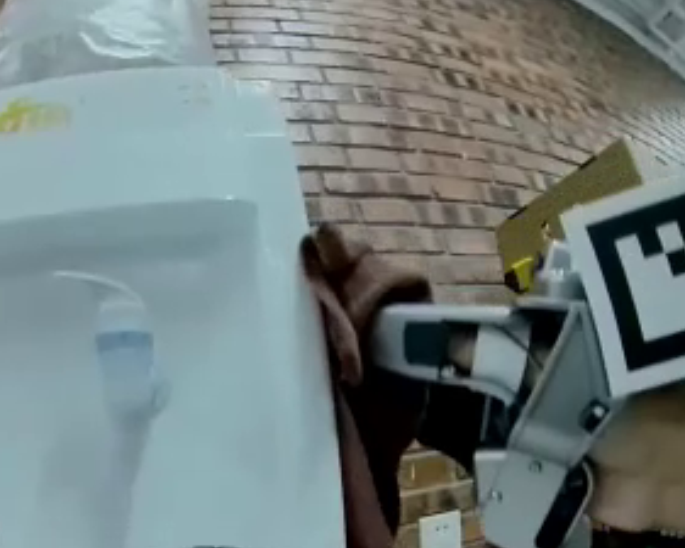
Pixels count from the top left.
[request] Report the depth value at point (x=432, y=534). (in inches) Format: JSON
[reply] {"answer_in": 22.3}
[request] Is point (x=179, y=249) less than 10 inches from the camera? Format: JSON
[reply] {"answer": true}
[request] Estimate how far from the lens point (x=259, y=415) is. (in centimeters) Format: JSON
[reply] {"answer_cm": 17.4}
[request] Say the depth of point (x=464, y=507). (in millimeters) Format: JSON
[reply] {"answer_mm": 611}
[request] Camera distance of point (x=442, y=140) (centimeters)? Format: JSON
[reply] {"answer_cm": 90.6}
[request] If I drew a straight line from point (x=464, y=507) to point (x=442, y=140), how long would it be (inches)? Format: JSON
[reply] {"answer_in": 30.5}
